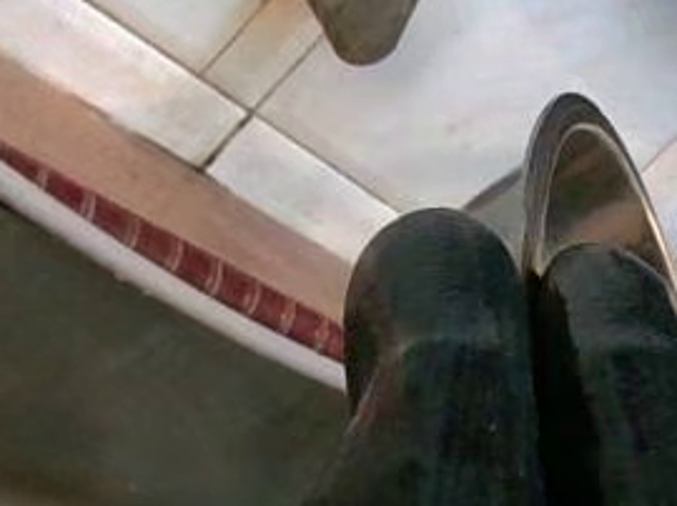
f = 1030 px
1. what is distance of the surface at <608, 211> to the camera
I need it in cm. Tell me briefly.
18.1 centimetres.
2. what is distance of the surface at <176, 48> to the camera
I need it in cm. Tell me briefly.
41.4 centimetres.
3. what is distance of the surface at <144, 404> to the camera
I need it in cm. Tell me briefly.
40.6 centimetres.
4. what is distance of the surface at <184, 121> to the camera
I need it in cm. Tell me briefly.
43.6 centimetres.
5. what is distance of the surface at <419, 161> to the camera
I need it in cm. Tell me briefly.
48.2 centimetres.
6. what is distance of the surface at <630, 444> to the camera
I need it in cm. Tell me briefly.
6.4 centimetres.
7. Please estimate how far the surface at <18, 346> lies from the surface at <608, 211>. I need it in cm. Tell me briefly.
Just about 25.3 centimetres.
